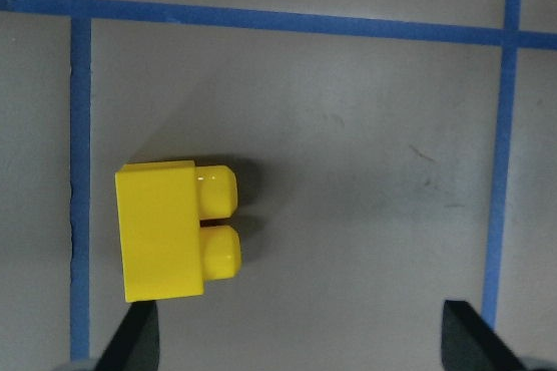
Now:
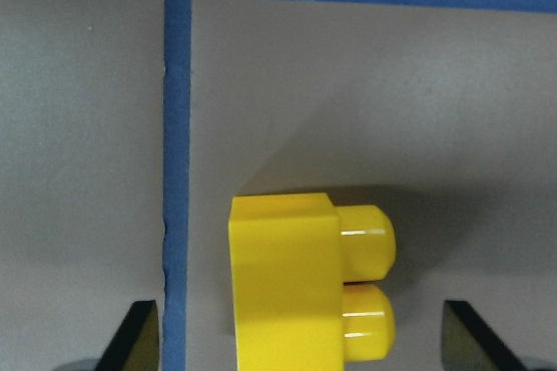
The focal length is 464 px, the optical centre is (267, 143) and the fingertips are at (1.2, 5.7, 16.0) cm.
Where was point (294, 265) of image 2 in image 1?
[163, 204]
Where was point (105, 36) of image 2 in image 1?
[25, 46]
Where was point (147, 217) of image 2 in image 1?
[57, 182]
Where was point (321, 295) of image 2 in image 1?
[183, 226]
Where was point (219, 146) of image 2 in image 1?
[113, 127]
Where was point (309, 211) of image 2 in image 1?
[174, 166]
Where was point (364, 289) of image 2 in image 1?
[219, 227]
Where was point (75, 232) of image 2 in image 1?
out of view
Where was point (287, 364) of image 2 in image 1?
[159, 278]
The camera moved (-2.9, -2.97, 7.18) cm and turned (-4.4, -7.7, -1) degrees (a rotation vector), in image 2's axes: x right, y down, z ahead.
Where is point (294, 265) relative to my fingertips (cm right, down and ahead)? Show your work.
In image 1: (163, 204)
Lens distortion: small
Without the rotation = (163, 204) rotated by (4.4, 7.7, 1) degrees = (227, 166)
Parallax in y = 166 - 265 = -99 px
Pixels from centre = 166 - 143 = 23 px
Depth = (focal length · move down - pixels from centre · move ahead) / parallax = (464 · (-2.97) - 23 · 7.18) / (-99) = (-1378.08 - 165.14) / (-99) = -1543.22 / (-99) = 15.6 cm
Right of the camera = (x - centre x) · depth / focal length = (294 - 267) · 15.6 / 464 = 0.9 cm
Down from the camera = (y - centre y) · depth / focal length = (265 - 143) · 15.6 / 464 = 4.1 cm
From the fingertips = (right, down, depth) - fingertips = (0.9, 4.1, 15.6) - (1.2, 5.7, 16.0) = (-0.3, -1.6, -0.4) cm
Between the fingers? maybe
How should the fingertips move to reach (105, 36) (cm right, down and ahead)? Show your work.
In image 1: (25, 46)
Lens distortion: small
Without the rotation = (25, 46) rotated by (4.4, 7.7, 1) degrees = (98, 11)
Parallax in y = 11 - 36 = -25 px
Pixels from centre = 11 - 143 = -132 px
Depth = (focal length · move down - pixels from centre · move ahead) / parallax = (464 · (-2.97) - (-132) · 7.18) / (-25) = (-1378.08 - (-947.76)) / (-25) = -430.32 / (-25) = 17.2 cm
Right of the camera = (x - centre x) · depth / focal length = (105 - 267) · 17.2 / 464 = -6.0 cm
Down from the camera = (y - centre y) · depth / focal length = (36 - 143) · 17.2 / 464 = -4.0 cm
From the fingertips = (right, down, depth) - fingertips = (-6.0, -4.0, 17.2) - (1.2, 5.7, 16.0) = (-7.2, -9.7, 1.2) cm
Between the fingers? no
